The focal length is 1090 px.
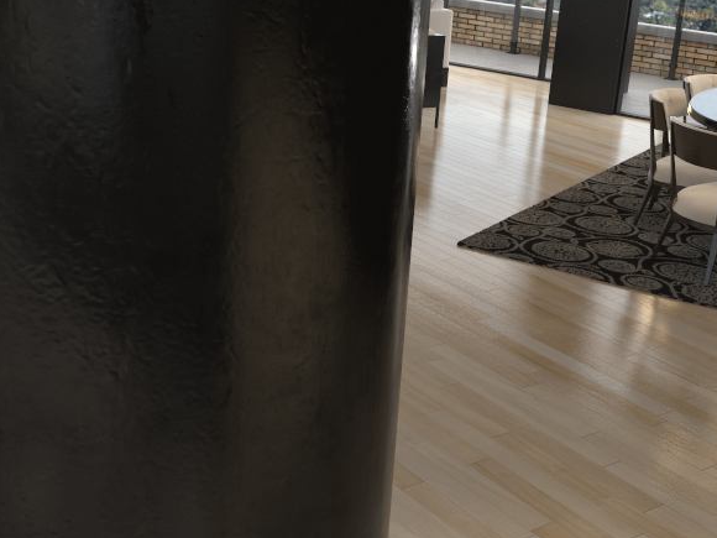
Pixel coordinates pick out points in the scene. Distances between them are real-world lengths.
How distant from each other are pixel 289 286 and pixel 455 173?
6560 mm

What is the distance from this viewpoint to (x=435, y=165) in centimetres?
780

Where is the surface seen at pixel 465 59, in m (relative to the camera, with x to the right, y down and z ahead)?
(1.20, -2.33, 12.25)

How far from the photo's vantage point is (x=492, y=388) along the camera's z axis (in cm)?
431

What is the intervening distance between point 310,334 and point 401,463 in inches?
104

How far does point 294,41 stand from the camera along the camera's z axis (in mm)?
1033

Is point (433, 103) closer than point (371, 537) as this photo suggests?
No

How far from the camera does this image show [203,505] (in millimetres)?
1162

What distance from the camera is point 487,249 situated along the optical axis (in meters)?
5.98

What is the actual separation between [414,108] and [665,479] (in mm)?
2846

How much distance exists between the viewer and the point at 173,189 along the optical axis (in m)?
1.04

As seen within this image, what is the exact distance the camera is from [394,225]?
1.20 m

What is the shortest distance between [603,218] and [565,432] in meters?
2.97

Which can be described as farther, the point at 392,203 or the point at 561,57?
the point at 561,57

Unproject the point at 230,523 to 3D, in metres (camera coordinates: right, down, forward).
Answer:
(-0.14, 0.28, 1.18)

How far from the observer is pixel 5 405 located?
110 centimetres

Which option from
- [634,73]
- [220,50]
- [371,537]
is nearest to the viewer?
[220,50]

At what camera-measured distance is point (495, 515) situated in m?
3.42

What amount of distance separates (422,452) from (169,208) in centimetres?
286

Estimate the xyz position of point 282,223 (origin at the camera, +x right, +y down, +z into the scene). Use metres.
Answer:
(-0.07, -0.04, 1.09)

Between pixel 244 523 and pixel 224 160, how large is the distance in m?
0.41

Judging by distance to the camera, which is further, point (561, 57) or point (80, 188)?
point (561, 57)

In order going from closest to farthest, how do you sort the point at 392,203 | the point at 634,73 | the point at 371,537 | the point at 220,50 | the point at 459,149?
the point at 220,50 < the point at 392,203 < the point at 371,537 < the point at 459,149 < the point at 634,73
